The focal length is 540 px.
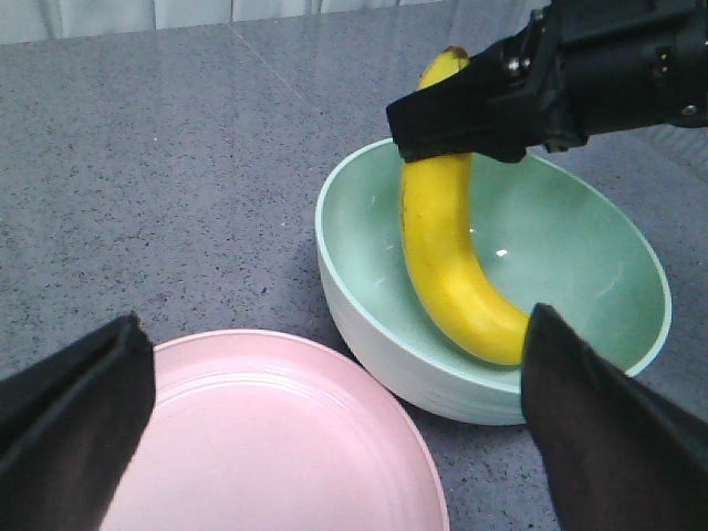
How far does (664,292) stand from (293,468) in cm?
21.4

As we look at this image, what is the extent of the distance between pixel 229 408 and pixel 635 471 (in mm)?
253

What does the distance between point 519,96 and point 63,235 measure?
313 millimetres

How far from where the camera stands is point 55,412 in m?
0.07

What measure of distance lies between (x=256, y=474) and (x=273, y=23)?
0.56 meters

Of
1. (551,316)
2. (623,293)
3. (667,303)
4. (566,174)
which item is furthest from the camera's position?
(566,174)

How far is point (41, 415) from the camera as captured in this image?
7.2cm

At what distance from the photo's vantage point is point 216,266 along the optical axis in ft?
1.24

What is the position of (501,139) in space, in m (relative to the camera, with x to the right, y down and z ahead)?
(0.064, -0.044, 0.239)

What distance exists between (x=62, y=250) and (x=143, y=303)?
0.237 feet

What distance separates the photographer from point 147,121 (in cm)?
48.6

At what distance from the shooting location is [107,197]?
40.8 cm

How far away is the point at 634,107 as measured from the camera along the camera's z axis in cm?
21.8

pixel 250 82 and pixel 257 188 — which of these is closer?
pixel 257 188

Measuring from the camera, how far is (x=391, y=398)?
0.29 metres

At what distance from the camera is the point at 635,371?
0.25 metres

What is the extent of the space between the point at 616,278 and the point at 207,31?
0.52 meters

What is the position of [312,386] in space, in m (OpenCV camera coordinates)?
(-0.024, 0.082, 0.307)

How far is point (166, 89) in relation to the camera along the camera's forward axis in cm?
52.9

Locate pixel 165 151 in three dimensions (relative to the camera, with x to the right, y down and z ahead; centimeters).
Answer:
(-16.0, -7.6, 46.1)

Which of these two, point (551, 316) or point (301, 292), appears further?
point (301, 292)

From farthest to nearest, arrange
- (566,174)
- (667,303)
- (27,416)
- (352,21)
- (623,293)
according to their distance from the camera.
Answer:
(352,21)
(566,174)
(623,293)
(667,303)
(27,416)

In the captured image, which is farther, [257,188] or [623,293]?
[257,188]
